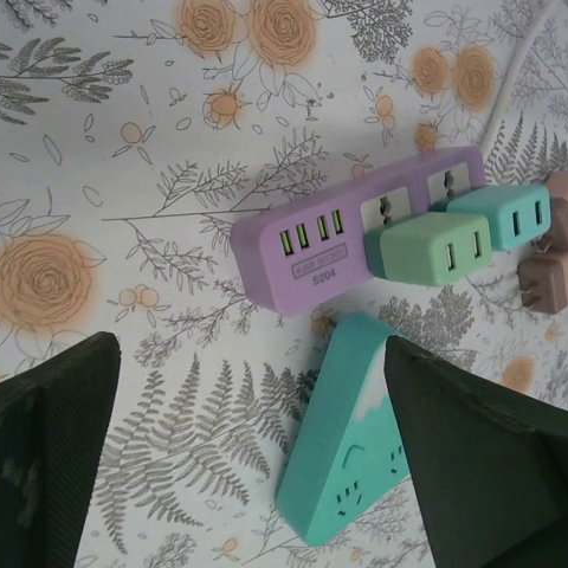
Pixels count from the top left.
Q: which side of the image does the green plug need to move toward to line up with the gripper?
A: left
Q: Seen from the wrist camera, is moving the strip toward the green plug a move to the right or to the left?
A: right
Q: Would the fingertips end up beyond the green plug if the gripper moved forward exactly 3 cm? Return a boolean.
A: False
